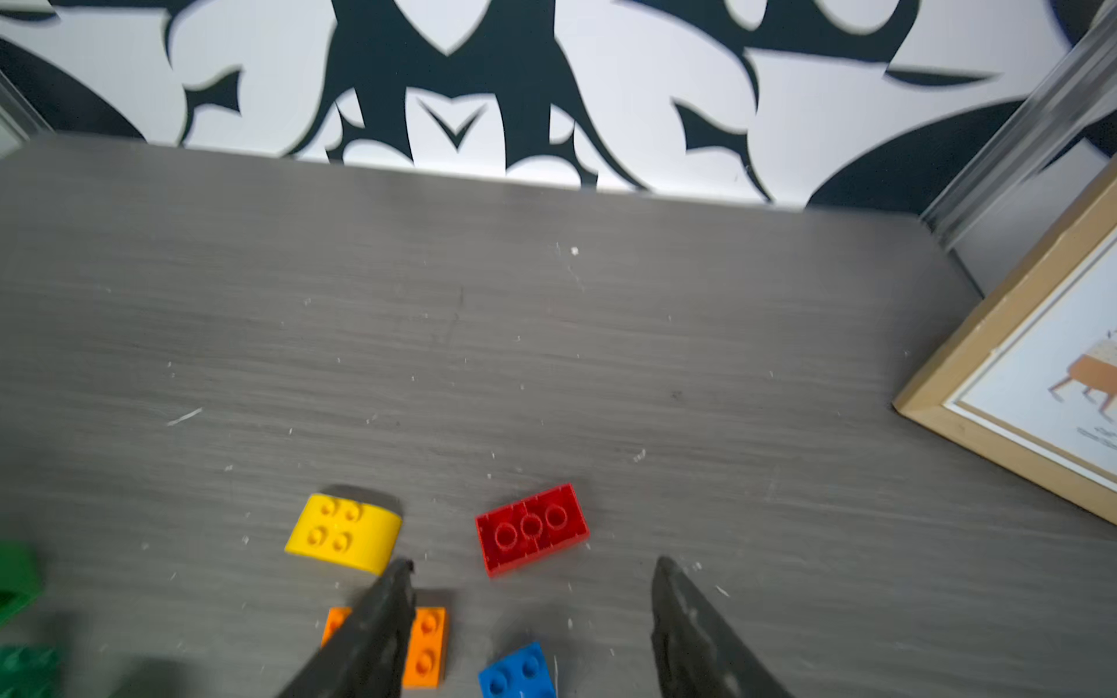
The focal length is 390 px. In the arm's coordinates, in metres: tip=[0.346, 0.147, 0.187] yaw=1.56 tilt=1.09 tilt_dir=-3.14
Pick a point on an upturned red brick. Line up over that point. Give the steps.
Upturned red brick: pixel (532, 528)
Spot straight below the gripper: (546, 622)
Offset right in the image: about -0.008 m
Offset up in the image: about 0.042 m
Image right, in the arm's axes = (cos(yaw), sin(yaw)) = (cos(1.56), sin(1.56)) = (0.011, 1.000)
Image up, in the arm's axes = (-sin(yaw), cos(yaw)) = (-1.000, 0.011)
Move = offset right * image right + offset up * image up = -0.008 * (0.011, 1.000) + 0.042 * (-1.000, 0.011) = (-0.042, -0.008) m
New position = tip + move = (0.346, 0.147) + (-0.042, -0.008) = (0.304, 0.139) m
Length of the move = sqrt((-0.042)^2 + (-0.008)^2) = 0.043 m
Lined up before the move (within 0.02 m)? 0.043 >= 0.02, so no
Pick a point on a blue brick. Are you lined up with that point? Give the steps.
Blue brick: pixel (518, 670)
Spot straight below the gripper: (546, 622)
Offset right in the image: about -0.014 m
Offset up in the image: about -0.020 m
Image right, in the arm's axes = (cos(yaw), sin(yaw)) = (cos(1.56), sin(1.56)) = (0.011, 1.000)
Image up, in the arm's axes = (-sin(yaw), cos(yaw)) = (-1.000, 0.011)
Move = offset right * image right + offset up * image up = -0.014 * (0.011, 1.000) + (-0.020) * (-1.000, 0.011) = (0.020, -0.014) m
New position = tip + move = (0.346, 0.147) + (0.020, -0.014) = (0.366, 0.133) m
Length of the move = sqrt(0.020^2 + (-0.014)^2) = 0.024 m
Lined up (within 0.02 m)? 0.024 >= 0.02, so no
